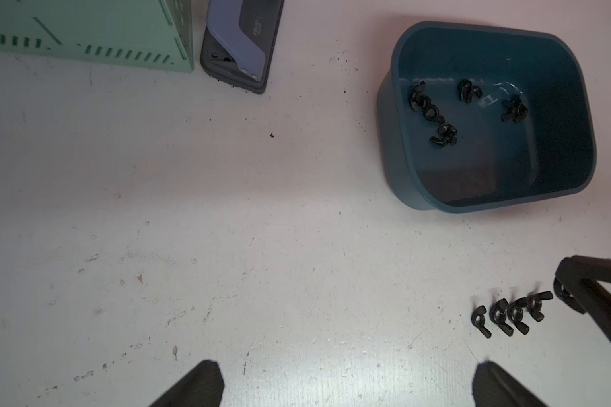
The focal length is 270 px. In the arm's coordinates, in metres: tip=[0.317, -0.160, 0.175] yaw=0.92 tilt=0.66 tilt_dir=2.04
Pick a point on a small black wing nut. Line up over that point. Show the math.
Small black wing nut: at (561, 293)
Where the gripper would land: (290, 305)
Offset right in the picture ≈ 0.219 m
Offset up in the picture ≈ 0.012 m
Picture right, in the arm's axes = (cos(yaw), sin(yaw)) = (cos(0.92), sin(0.92)) = (0.606, 0.796)
Picture up, in the arm's axes = (-sin(yaw), cos(yaw)) = (-0.796, 0.606)
Move = offset right × picture right + offset up × picture up = 0.219 × (0.606, 0.796) + 0.012 × (-0.796, 0.606) = (0.123, 0.182) m
Goal = tip + move = (0.317, -0.160) + (0.123, 0.182) = (0.440, 0.022) m
Length of the move = √(0.123² + 0.182²) = 0.220 m
Lined up before moving (within 0.02 m)? 0.220 ≥ 0.02, so no
